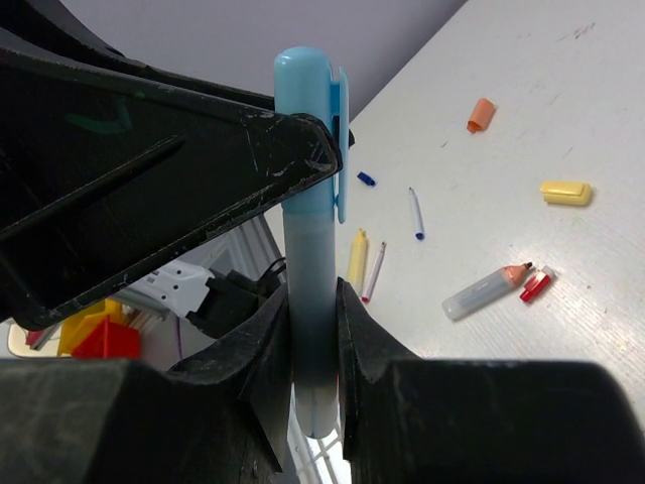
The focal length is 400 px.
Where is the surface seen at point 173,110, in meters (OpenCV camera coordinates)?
(-0.036, -0.030, 0.091)

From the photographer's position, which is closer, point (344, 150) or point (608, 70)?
point (344, 150)

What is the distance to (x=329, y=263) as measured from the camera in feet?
0.371

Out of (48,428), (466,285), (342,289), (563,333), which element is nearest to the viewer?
(48,428)

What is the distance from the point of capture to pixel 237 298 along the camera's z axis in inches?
19.93

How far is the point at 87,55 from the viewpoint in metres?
0.119

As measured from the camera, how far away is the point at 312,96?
3.80 inches

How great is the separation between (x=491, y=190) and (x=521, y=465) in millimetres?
495

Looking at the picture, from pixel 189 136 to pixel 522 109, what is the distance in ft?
1.705

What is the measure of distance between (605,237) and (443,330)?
0.184m

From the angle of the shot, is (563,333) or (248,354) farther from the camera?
(563,333)

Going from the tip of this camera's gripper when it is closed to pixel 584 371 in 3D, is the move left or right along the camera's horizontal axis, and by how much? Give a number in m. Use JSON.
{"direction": "right", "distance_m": 0.027}

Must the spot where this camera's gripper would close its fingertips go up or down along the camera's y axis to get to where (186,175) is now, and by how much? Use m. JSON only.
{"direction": "up", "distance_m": 0.034}

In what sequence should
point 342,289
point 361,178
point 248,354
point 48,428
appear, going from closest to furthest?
point 48,428
point 248,354
point 342,289
point 361,178

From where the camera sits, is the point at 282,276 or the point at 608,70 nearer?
the point at 608,70

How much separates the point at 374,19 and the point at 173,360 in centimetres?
72.8

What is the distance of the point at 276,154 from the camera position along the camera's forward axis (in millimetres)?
93

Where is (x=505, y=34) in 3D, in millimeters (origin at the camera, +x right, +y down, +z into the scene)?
(262, -306, 586)

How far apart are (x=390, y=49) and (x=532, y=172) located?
1.350ft

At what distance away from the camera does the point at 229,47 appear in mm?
633

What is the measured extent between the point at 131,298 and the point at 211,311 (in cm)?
39.8

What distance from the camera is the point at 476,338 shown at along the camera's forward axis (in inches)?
16.31

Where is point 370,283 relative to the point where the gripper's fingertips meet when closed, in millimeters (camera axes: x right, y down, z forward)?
(59, 41, 387)

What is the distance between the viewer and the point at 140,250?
0.336ft

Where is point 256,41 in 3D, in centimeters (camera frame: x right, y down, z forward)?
(-12.0, -32.3, 64.3)

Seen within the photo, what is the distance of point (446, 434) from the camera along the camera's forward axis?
30 millimetres

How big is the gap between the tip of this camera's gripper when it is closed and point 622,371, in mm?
316
